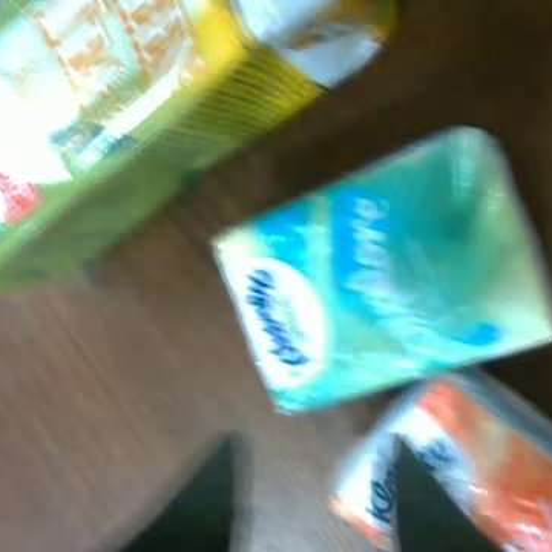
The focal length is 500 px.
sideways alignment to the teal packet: Right 2 cm
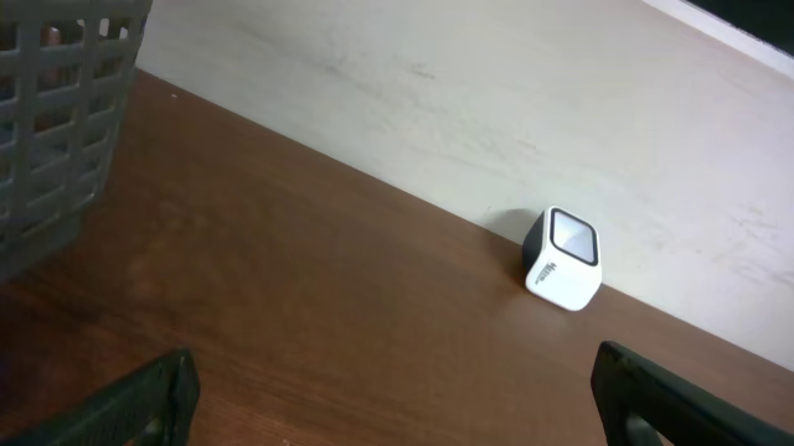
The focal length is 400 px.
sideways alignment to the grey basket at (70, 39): Left 16 cm
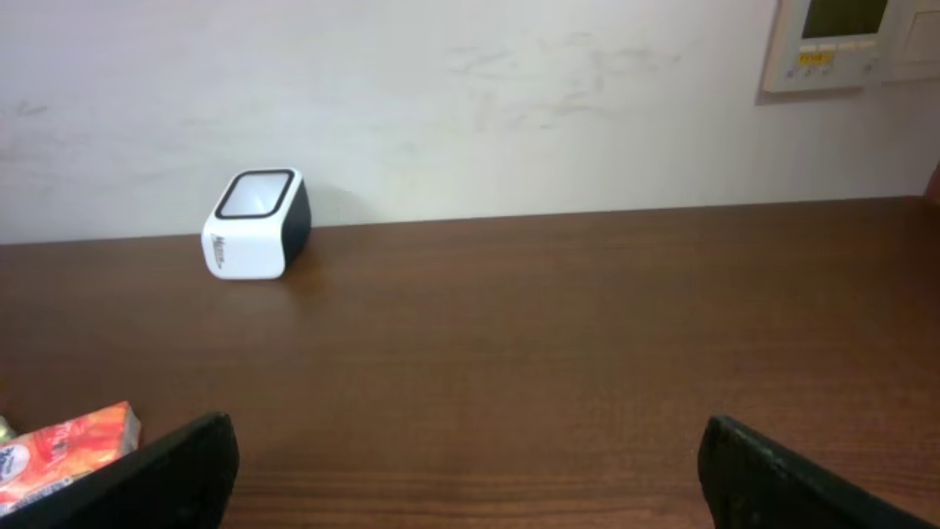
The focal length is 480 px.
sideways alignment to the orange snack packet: Left 25 cm
